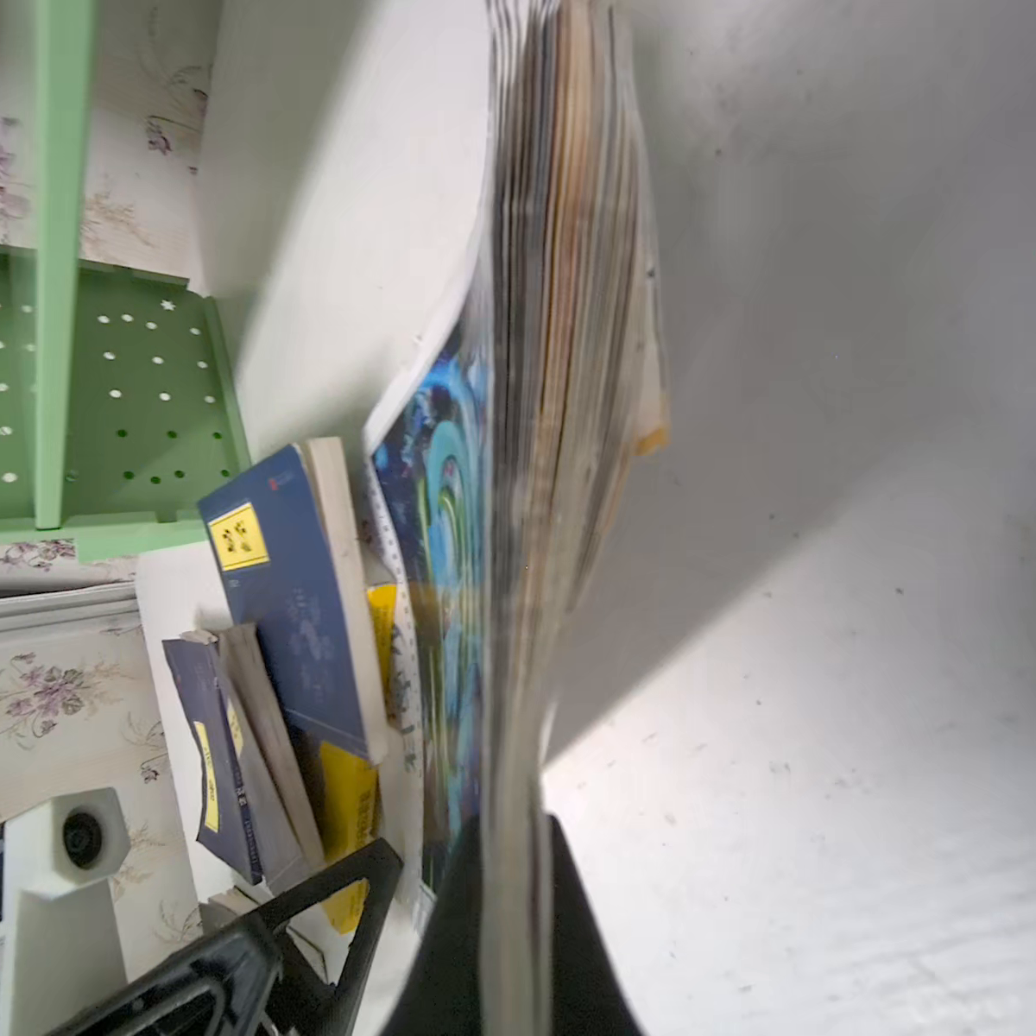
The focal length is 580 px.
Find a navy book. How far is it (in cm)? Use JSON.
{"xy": [282, 515], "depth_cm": 28.1}
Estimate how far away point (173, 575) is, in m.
0.645
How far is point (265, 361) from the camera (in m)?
0.390
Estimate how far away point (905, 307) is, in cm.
11.8
